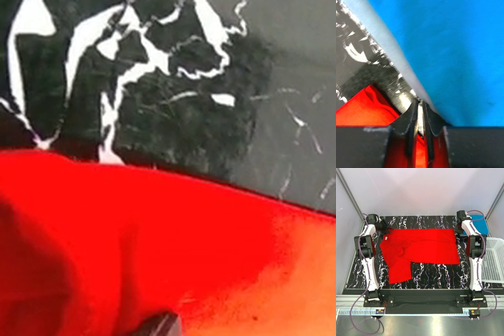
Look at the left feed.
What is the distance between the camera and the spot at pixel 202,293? The distance between the lens and the spot at pixel 202,293 is 14.8cm.
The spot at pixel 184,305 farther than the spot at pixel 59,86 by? Subtracting the depth of the spot at pixel 59,86 from that of the spot at pixel 184,305 gives 2.3cm.
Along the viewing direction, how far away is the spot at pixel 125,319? Along the camera's viewing axis, the spot at pixel 125,319 is 13.7cm out.
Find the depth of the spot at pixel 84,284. The range from the camera to the spot at pixel 84,284 is 12.4cm.
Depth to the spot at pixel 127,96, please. The distance from the camera to the spot at pixel 127,96 is 13.2cm.
